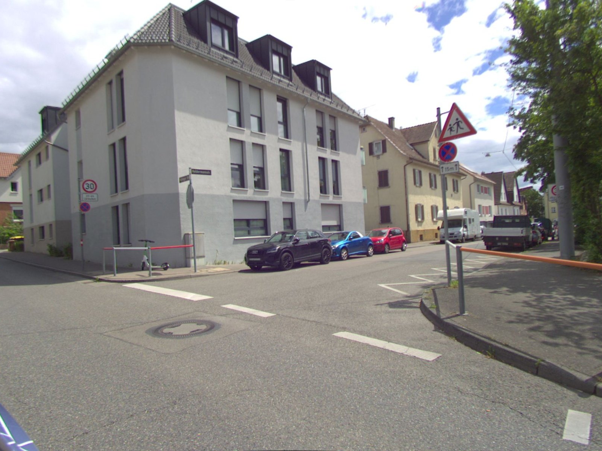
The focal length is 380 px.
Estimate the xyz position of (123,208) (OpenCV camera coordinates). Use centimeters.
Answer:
(-790, -75, 1654)

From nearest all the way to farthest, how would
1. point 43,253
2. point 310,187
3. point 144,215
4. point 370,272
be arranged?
point 370,272
point 144,215
point 310,187
point 43,253

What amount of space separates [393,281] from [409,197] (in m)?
25.2

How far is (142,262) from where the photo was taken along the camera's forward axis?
14384 mm

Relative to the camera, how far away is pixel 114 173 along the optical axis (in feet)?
57.5

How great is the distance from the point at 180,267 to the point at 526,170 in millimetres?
23013

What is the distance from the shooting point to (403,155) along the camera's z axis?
109ft

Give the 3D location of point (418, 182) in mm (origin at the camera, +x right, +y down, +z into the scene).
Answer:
(11120, -4010, 35869)

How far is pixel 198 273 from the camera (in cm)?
1368

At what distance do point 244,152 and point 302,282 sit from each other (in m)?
9.34

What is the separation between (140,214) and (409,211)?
24630mm

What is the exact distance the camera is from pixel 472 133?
740 cm

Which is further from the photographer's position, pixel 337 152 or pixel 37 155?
pixel 37 155

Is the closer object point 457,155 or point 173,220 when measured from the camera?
point 457,155

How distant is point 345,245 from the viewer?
18003 millimetres

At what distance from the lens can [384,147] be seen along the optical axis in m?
34.7

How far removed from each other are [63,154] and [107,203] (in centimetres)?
1290

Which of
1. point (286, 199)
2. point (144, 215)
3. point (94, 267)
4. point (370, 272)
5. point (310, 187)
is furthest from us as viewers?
point (310, 187)

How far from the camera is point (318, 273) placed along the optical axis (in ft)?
41.4

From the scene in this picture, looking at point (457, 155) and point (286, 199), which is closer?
point (457, 155)

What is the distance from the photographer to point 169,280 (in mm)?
12257

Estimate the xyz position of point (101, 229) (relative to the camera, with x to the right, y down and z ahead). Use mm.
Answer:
(-9730, 180, 18138)

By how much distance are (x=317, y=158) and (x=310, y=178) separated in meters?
1.67
